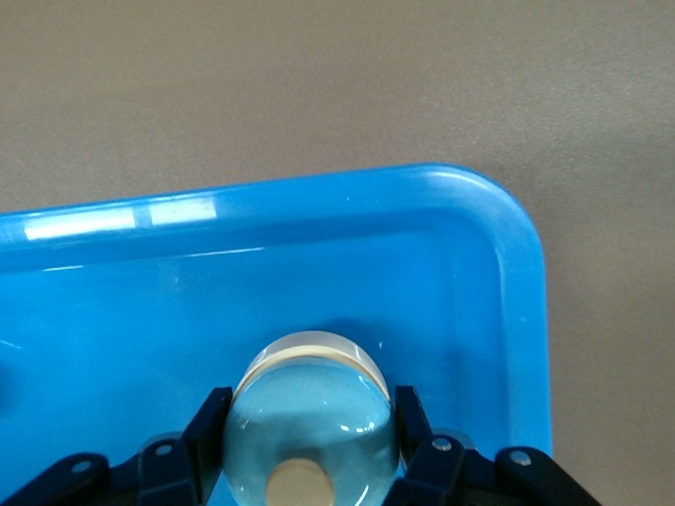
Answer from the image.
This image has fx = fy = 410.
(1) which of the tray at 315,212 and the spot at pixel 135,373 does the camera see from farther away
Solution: The spot at pixel 135,373.
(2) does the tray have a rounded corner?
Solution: yes, it does
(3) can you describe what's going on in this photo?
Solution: a black two-fingered gripper has its fingers on either side of a rounded, see-through object with a whitish rim and a beige circle on it. it's over a shiny blue tray that sits on a plain brownish-grey surface.
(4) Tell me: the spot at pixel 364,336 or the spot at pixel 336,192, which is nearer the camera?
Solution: The spot at pixel 336,192.
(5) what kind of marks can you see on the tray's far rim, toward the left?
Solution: there are bright white patches where light is reflecting off it.
